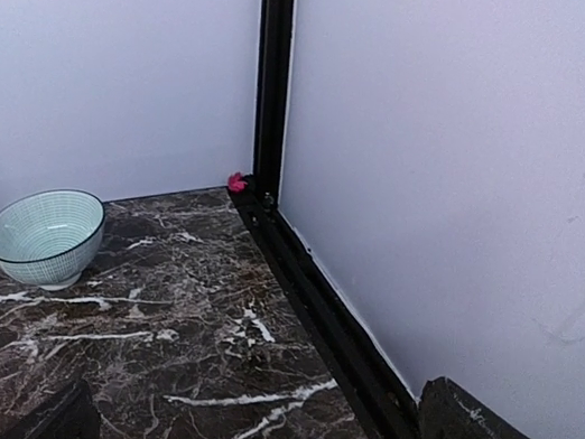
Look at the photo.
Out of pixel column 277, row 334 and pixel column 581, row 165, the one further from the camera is pixel column 277, row 334.
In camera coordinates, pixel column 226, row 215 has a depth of 41.6 centimeters.
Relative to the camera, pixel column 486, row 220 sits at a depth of 21.2 centimeters.
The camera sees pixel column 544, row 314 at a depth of 17.7 centimeters.
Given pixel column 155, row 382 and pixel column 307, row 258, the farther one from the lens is pixel column 307, row 258.
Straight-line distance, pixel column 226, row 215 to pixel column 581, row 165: 34.2 centimeters.
